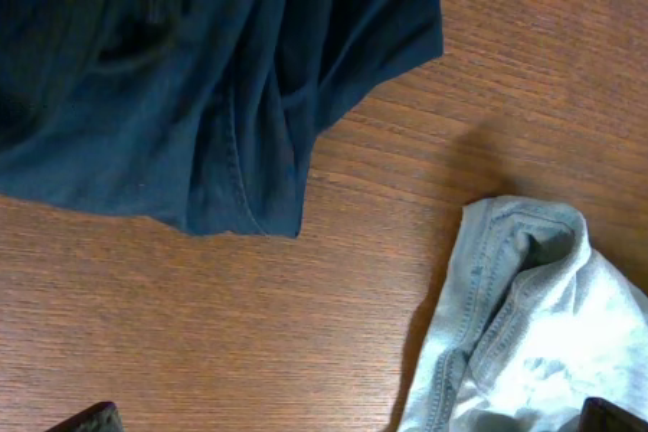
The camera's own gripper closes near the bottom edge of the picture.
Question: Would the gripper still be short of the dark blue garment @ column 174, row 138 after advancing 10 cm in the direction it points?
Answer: no

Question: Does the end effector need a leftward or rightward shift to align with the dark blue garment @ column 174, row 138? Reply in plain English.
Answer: Looks like left.

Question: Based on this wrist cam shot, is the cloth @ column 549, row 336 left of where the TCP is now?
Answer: no

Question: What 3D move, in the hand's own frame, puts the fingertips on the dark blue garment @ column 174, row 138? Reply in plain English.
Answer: Move 4.9 cm left, 4.6 cm up and 5.9 cm forward.

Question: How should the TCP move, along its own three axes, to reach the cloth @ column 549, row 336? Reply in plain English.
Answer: The fingertips will meet the cloth @ column 549, row 336 after a gripper-frame move of 7.9 cm right, 3.8 cm down and 8.4 cm forward.

